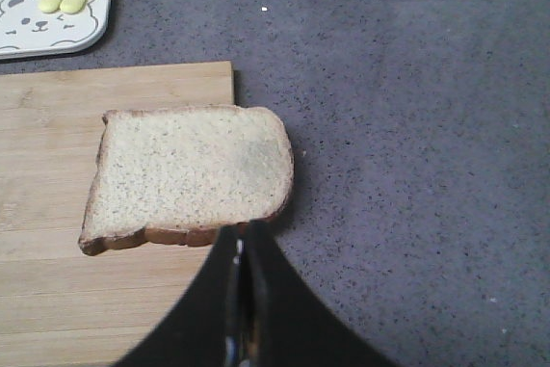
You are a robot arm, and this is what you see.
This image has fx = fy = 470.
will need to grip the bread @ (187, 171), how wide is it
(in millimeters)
About 137 mm, judging by the image.
